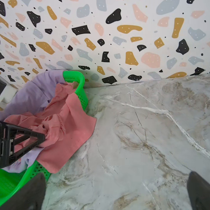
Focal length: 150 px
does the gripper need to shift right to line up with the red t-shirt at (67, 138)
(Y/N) N
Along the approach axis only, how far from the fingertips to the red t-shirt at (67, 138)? 0.226 m
